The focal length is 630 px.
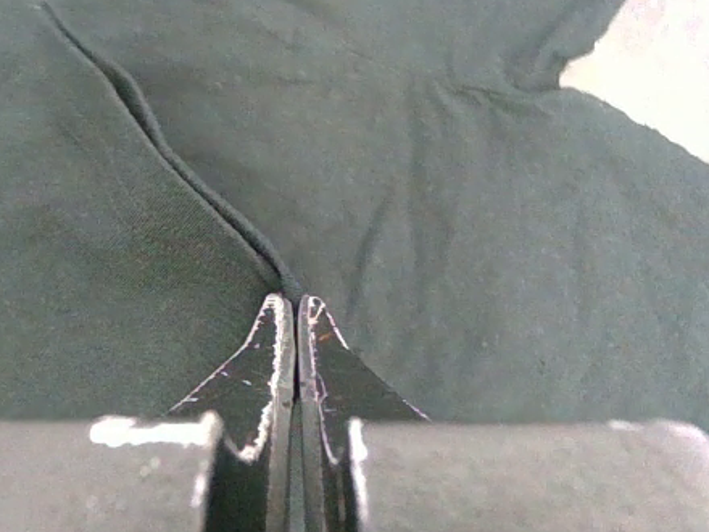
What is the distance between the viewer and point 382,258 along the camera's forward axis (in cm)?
23.9

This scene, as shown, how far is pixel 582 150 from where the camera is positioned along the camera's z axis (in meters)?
0.270

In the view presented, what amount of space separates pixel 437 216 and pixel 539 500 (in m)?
0.218

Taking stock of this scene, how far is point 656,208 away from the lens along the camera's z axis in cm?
27.7

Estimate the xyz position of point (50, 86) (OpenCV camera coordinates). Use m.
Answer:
(-0.103, -0.061, 0.202)

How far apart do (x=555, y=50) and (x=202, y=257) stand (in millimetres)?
179

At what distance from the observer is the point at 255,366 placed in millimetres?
102

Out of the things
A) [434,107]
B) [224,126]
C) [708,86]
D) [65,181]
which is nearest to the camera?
[65,181]

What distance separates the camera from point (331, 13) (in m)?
0.246

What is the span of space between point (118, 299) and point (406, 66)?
14.4cm

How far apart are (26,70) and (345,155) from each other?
118 mm

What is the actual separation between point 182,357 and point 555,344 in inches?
5.68

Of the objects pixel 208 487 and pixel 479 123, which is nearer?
pixel 208 487

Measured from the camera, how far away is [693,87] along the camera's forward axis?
0.957 ft

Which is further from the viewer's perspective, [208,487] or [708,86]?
[708,86]

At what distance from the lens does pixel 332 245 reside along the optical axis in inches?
9.22

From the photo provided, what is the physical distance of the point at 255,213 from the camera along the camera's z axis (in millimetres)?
228

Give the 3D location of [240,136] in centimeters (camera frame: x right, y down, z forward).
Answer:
(-4.2, -4.8, 23.0)

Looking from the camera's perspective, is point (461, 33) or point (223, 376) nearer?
point (223, 376)

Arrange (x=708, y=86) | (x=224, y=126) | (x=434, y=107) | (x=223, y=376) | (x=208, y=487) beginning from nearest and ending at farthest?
1. (x=208, y=487)
2. (x=223, y=376)
3. (x=224, y=126)
4. (x=434, y=107)
5. (x=708, y=86)

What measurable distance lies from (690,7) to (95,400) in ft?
1.002

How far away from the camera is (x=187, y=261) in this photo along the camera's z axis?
0.641 feet

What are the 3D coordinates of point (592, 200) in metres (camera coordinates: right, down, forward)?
(0.098, -0.027, 0.268)
